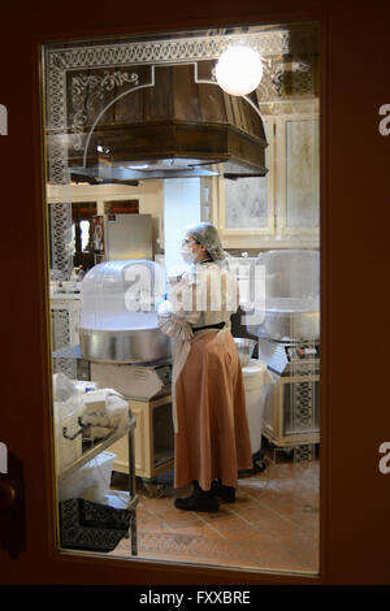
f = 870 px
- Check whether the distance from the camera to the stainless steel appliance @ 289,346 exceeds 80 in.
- Yep
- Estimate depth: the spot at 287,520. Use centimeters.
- About 486.9 cm
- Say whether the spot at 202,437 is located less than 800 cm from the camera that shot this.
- Yep
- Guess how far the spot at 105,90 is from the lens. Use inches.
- About 193.4 in
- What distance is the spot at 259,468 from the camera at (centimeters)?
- About 505.6 cm
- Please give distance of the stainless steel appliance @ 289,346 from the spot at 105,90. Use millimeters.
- About 1773 mm
